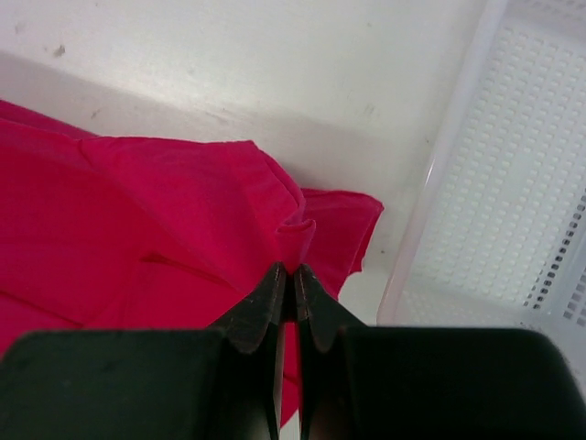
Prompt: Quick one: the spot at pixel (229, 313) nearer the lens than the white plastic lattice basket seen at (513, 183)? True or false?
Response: True.

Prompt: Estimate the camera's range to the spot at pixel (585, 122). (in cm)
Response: 35.2

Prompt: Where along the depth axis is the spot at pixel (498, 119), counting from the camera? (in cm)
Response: 34.9

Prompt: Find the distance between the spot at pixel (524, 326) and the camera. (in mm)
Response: 383

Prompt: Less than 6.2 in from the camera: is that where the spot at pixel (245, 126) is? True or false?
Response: False.

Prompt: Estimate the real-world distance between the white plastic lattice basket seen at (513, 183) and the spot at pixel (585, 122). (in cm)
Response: 9.0

